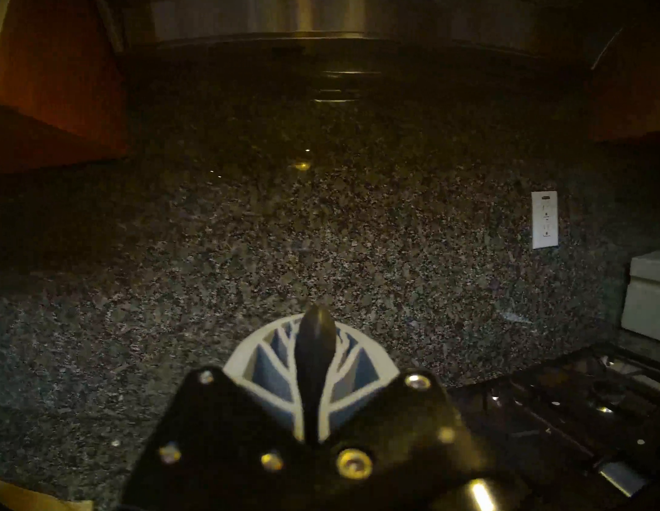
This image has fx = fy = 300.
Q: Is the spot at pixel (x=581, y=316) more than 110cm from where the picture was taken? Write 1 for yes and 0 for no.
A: 0
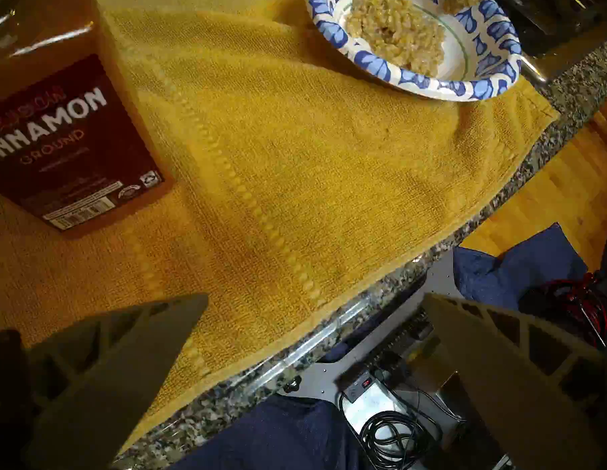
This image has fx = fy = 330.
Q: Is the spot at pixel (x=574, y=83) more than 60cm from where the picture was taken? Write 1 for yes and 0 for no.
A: 0
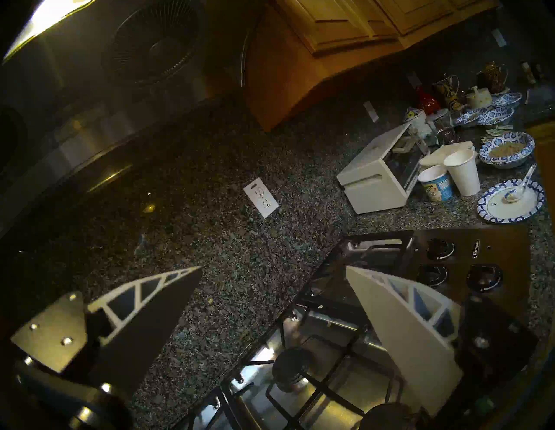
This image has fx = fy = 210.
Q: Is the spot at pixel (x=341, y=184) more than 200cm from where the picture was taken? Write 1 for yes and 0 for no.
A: 0
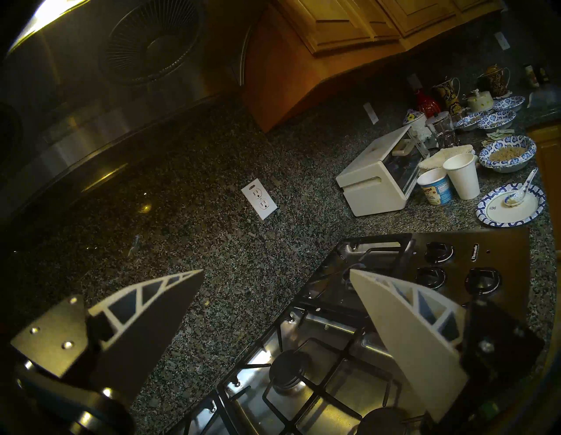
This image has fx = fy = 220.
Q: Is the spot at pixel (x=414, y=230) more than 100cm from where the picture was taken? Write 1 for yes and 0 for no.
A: 0
